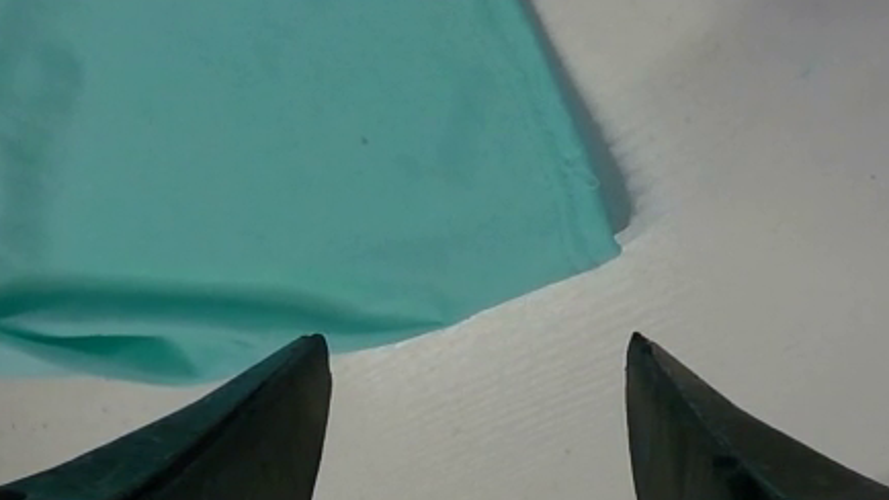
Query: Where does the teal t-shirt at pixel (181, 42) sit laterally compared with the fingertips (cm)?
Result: left by 10.1 cm
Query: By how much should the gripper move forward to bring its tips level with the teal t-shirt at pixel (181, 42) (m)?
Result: 0.140 m
